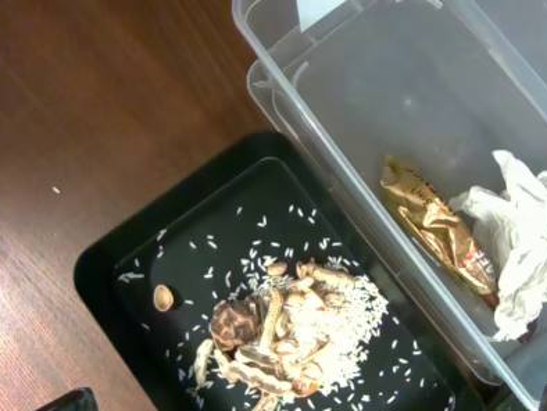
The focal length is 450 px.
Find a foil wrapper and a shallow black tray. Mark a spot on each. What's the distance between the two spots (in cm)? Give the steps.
Foil wrapper: at (422, 213), depth ≈ 33.3 cm
Shallow black tray: at (256, 181), depth ≈ 36.2 cm
Gap in the image plane ≈ 13.0 cm
Depth gap = 36.2 − 33.3 = 2.9 cm
Straight-line distance = √(gap in the image plane² + depth gap²) = √(13.0² + 2.9²) = 13.3 cm
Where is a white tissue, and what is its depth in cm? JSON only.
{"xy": [533, 229], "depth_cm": 31.2}
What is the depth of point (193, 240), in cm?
35.9
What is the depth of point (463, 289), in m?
0.34
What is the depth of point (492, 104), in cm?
36.5
